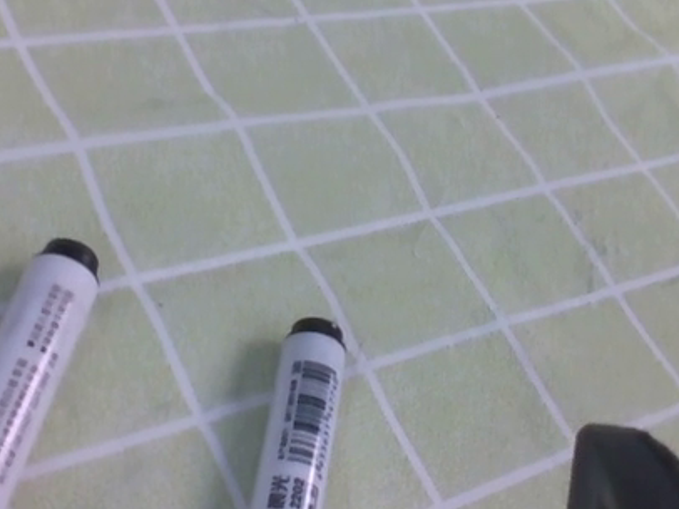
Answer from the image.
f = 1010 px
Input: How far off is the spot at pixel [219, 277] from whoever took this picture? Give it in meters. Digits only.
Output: 0.256
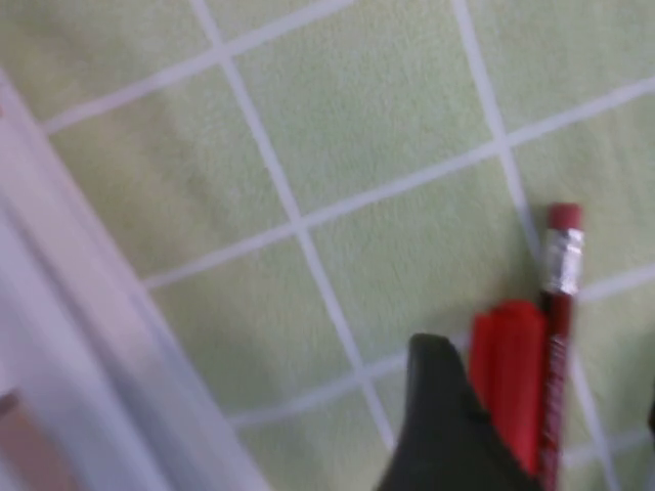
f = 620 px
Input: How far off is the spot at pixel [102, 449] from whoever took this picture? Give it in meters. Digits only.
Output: 0.123
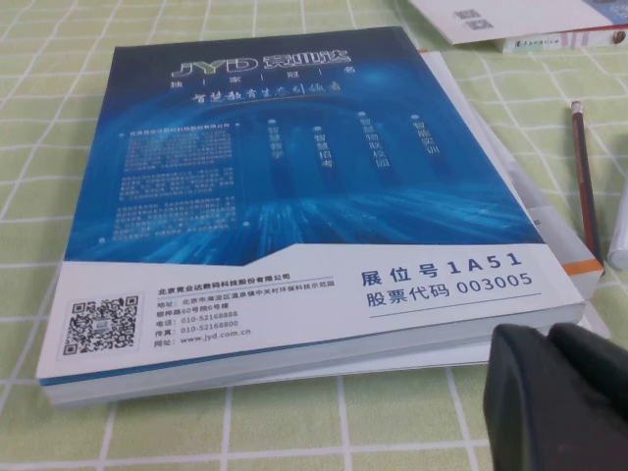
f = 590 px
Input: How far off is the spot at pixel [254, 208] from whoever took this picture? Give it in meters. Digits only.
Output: 0.290
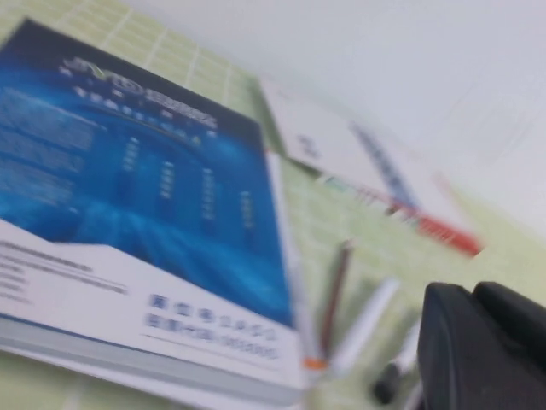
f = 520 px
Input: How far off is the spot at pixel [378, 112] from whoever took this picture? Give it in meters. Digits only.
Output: 0.772
